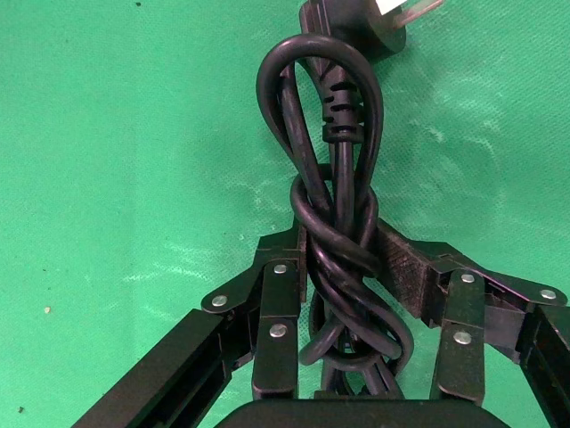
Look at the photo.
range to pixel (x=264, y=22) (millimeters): 149
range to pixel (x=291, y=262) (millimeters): 120
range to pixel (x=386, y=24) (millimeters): 128
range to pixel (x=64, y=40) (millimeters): 168
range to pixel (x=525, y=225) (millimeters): 146
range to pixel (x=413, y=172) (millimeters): 151
